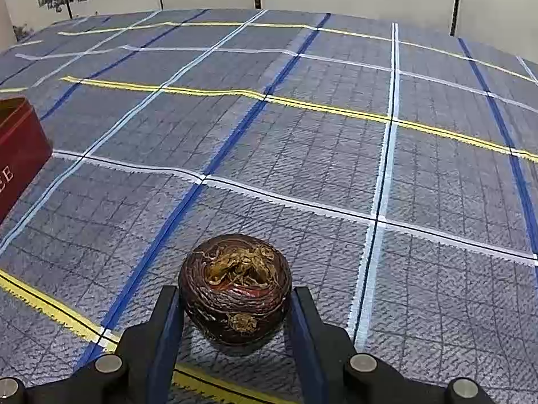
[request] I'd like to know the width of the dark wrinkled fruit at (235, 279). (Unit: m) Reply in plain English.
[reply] The breadth of the dark wrinkled fruit at (235, 279) is about 0.036m.
